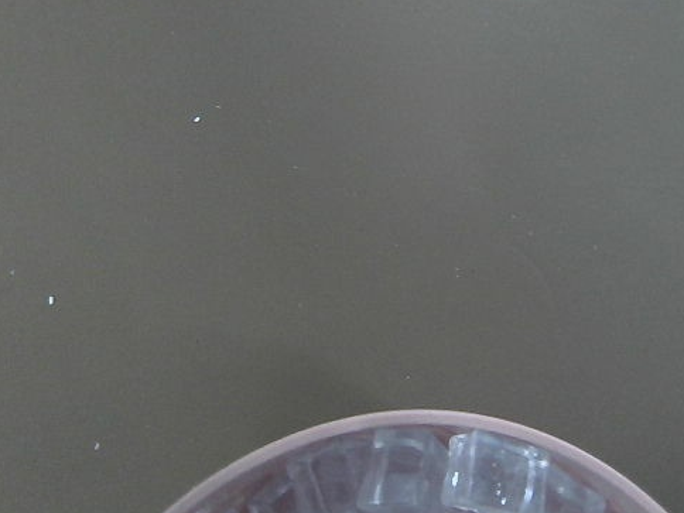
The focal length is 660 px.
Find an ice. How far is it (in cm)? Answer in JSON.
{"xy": [496, 476], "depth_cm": 19.3}
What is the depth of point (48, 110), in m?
0.283
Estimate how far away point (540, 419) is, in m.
0.275
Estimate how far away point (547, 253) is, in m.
0.292
